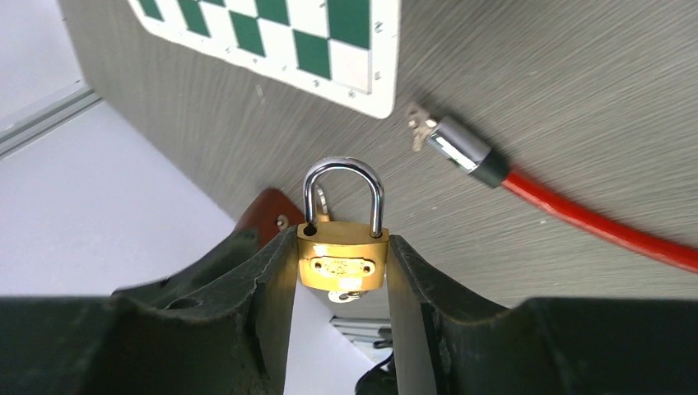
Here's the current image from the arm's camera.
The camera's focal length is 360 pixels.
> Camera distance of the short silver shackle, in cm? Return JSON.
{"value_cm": 13}
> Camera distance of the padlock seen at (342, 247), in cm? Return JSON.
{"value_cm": 14}
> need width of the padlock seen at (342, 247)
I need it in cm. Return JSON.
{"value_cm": 3}
